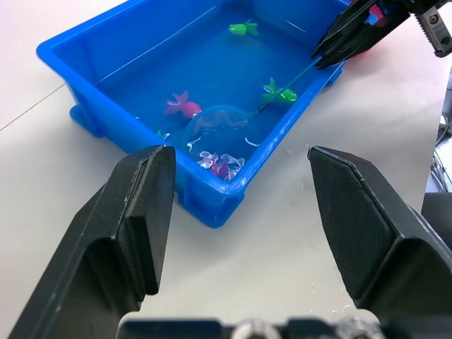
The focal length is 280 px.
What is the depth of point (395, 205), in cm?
6.0
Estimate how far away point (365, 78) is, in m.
0.389
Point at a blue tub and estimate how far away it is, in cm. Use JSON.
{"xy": [146, 51], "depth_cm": 29.0}
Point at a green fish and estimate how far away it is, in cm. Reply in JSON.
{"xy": [248, 27], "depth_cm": 34.8}
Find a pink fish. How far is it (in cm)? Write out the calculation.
Pixel: (191, 109)
Edge pixels: (166, 101), (200, 107)
Span in the image = √((200 − 166)² + (107 − 101)²) = 35 px
Real span ≈ 3.6 cm
Distance from the camera = focal length × real span ÷ span in the image = 280 × 3.6 ÷ 35 = 28.8 cm
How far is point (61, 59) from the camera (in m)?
0.202
